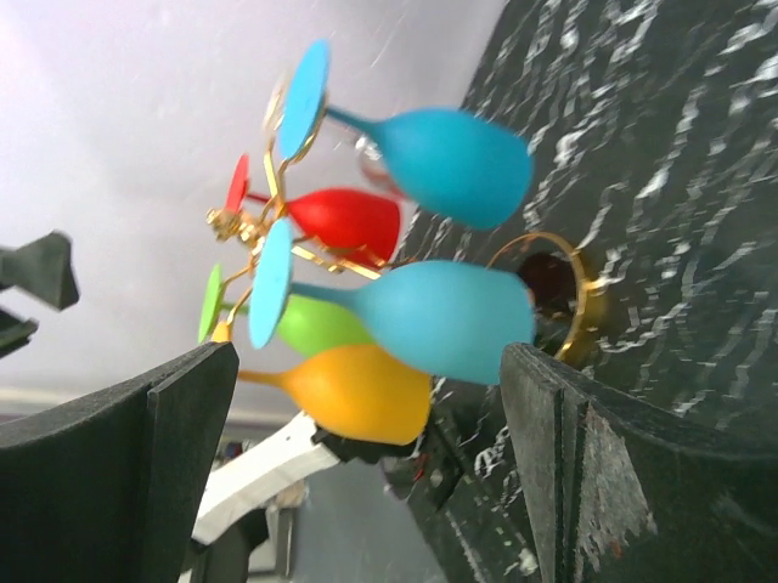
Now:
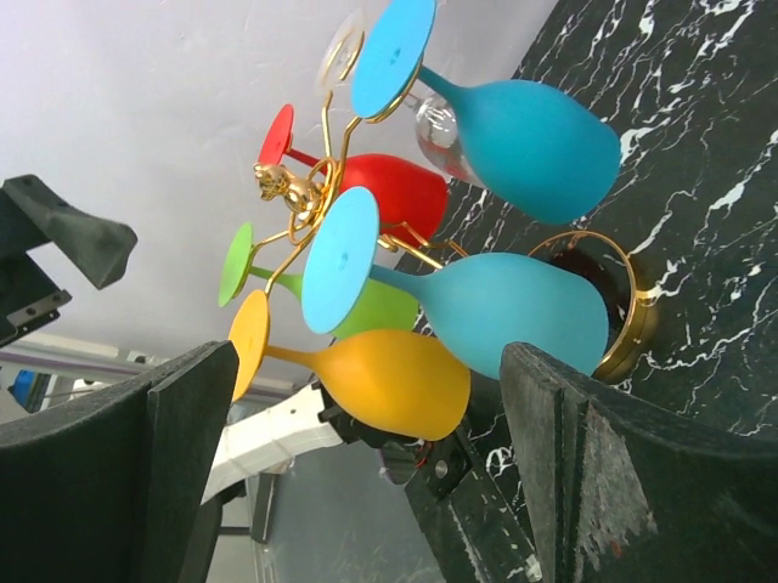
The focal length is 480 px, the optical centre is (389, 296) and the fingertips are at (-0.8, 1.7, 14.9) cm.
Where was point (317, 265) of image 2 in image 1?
[259, 291]
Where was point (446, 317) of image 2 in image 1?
[382, 326]
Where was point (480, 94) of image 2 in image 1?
[391, 124]
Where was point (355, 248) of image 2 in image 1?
[280, 271]
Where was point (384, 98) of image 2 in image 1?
[299, 140]
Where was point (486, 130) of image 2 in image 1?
[405, 155]
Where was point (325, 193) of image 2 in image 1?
[268, 228]
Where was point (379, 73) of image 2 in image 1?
[298, 119]
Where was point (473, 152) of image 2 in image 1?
[398, 175]
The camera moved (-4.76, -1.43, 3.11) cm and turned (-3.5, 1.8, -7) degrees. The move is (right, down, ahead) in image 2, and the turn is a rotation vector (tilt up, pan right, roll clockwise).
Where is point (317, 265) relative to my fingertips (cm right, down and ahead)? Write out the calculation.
Match in image 1: (259, 291)
Lens distortion: small
Corrected for the turn = (259, 291) rotated by (3.5, -1.8, 7) degrees = (246, 245)
Shift in x = 246 - 317 = -71 px
Pixels from centre = 246 - 389 = -143 px
Depth = (focal length * move right - pixels from centre * move ahead) / shift = (480 * (-4.76) - (-143) * 3.11) / (-71) = (-2284.8 - (-444.73)) / (-71) = -1840.07 / (-71) = 25.9 cm
Right of the camera = (x - centre x) * depth / focal length = (317 - 389) * 25.9 / 480 = -3.9 cm
Down from the camera = (y - centre y) * depth / focal length = (265 - 296) * 25.9 / 480 = -1.7 cm
From the fingertips = (right, down, depth) - fingertips = (-3.9, -1.7, 25.9) - (-0.8, 1.7, 14.9) = (-3.1, -3.4, 11.0) cm
Would the fingertips close on that exact spot? no
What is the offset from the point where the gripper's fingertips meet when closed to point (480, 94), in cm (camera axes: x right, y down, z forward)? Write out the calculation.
Match in image 1: (391, 124)
Lens distortion: small
Corrected for the turn = (391, 124) rotated by (3.5, -1.8, 7) degrees = (399, 91)
Shift in x = 399 - 480 = -81 px
Pixels from centre = 399 - 389 = 10 px
Depth = (focal length * move right - pixels from centre * move ahead) / shift = (480 * (-4.76) - 10 * 3.11) / (-81) = (-2284.8 - 31.1) / (-81) = -2315.9 / (-81) = 28.6 cm
Right of the camera = (x - centre x) * depth / focal length = (480 - 389) * 28.6 / 480 = 5.4 cm
Down from the camera = (y - centre y) * depth / focal length = (94 - 296) * 28.6 / 480 = -12.0 cm
From the fingertips = (right, down, depth) - fingertips = (5.4, -12.0, 28.6) - (-0.8, 1.7, 14.9) = (6.2, -13.7, 13.7) cm
Would the fingertips close on that exact spot? no
